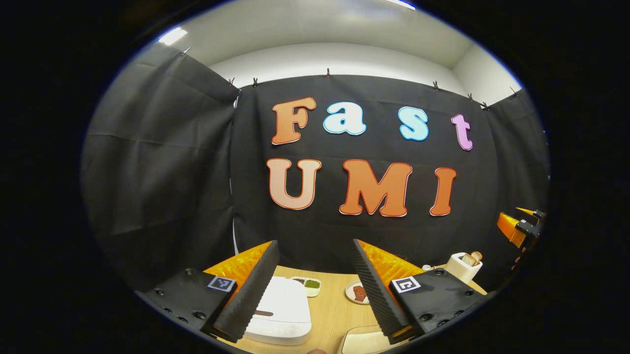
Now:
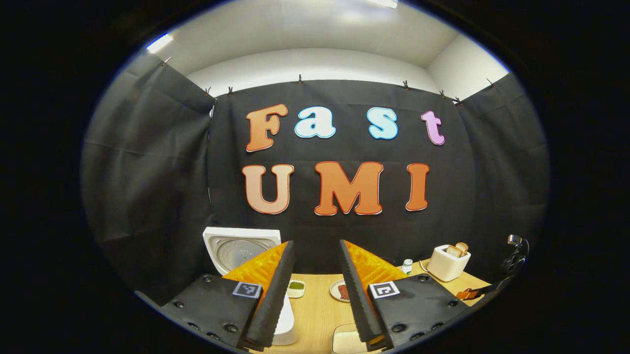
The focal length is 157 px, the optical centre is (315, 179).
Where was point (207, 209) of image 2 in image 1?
[227, 201]
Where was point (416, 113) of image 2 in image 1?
[447, 116]
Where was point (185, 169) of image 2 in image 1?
[206, 160]
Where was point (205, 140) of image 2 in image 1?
[229, 131]
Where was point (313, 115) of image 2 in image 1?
[342, 110]
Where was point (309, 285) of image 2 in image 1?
[325, 284]
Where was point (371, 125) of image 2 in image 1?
[402, 124]
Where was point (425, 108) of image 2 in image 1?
[455, 111]
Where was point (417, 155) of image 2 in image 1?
[446, 159]
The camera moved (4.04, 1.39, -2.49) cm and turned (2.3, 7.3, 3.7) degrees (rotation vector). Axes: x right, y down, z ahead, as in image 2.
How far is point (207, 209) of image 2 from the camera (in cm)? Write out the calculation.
Same point in image 1: (227, 201)
Lens distortion: too large to triangulate
Estimated depth: about 87.9 cm
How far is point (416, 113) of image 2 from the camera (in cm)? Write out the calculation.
Same point in image 1: (447, 116)
Lens distortion: too large to triangulate
Estimated depth: about 83.8 cm
